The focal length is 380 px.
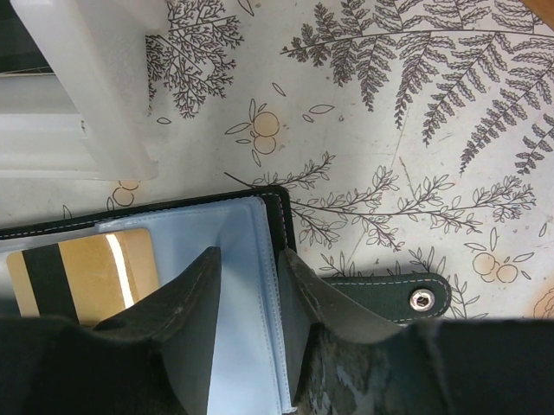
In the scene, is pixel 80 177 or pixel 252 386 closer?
pixel 80 177

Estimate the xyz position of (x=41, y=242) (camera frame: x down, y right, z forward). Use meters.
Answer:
(0.015, -0.099, 0.150)

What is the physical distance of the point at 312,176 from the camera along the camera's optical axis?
15.1 centimetres

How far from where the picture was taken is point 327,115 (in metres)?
0.146

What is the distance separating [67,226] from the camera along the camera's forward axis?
153mm

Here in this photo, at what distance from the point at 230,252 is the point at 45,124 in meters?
0.081

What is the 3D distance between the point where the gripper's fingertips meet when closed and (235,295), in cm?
2.0

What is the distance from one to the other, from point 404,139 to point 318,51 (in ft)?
0.154

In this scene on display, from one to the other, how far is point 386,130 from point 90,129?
4.14 inches

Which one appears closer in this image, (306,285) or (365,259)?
(306,285)

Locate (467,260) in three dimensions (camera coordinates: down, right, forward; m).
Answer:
(0.022, 0.077, 0.157)

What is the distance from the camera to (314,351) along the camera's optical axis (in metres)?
0.069

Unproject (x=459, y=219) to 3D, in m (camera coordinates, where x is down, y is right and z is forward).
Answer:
(0.005, 0.072, 0.154)

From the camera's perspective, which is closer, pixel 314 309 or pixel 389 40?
pixel 314 309

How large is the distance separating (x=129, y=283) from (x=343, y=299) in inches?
3.84

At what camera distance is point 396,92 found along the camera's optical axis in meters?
0.145

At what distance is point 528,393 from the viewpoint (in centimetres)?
3.1

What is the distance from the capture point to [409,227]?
0.155 m

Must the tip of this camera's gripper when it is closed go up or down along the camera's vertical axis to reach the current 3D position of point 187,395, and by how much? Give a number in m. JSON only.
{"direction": "down", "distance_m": 0.019}

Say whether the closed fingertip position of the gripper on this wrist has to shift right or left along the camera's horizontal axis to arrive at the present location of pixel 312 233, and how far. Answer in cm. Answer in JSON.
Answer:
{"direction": "right", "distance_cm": 2.6}

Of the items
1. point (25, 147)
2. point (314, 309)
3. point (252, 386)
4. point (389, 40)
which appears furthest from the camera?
point (252, 386)

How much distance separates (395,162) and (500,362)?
0.124 meters

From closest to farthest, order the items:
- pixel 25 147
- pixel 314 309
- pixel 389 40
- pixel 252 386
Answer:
pixel 314 309 → pixel 25 147 → pixel 389 40 → pixel 252 386

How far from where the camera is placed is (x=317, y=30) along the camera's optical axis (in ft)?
0.460

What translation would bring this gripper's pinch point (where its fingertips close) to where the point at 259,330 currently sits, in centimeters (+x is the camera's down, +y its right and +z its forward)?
(3.3, 0.3, 1.2)

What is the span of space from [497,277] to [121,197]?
159mm

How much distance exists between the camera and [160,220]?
0.150 meters
